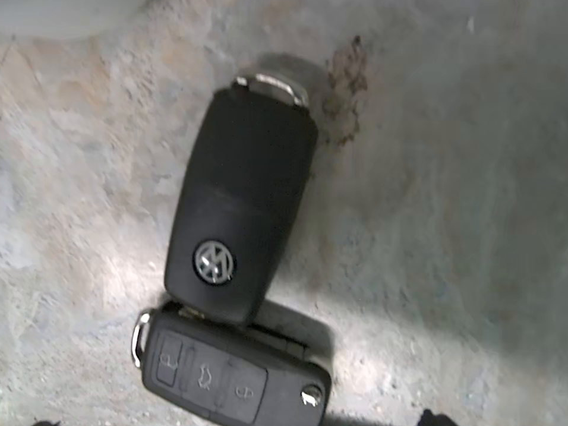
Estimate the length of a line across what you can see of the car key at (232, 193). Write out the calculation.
Real span: about 3.4 cm
Endpoints: (184, 178), (295, 213)
Span in the image = sqrt((295 - 184)^2 + (213 - 178)^2) = 116 px
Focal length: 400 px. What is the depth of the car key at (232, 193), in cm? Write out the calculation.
Depth = focal length * real span / span in the image = 400 * 3.4 / 116 = 11.7 cm
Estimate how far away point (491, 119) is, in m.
0.113
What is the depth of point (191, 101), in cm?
12.8
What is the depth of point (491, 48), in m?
0.109
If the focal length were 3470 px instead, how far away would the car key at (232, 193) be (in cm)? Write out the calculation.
Depth = focal length * real span / span in the image = 3470 * 3.4 / 116 = 101.7 cm
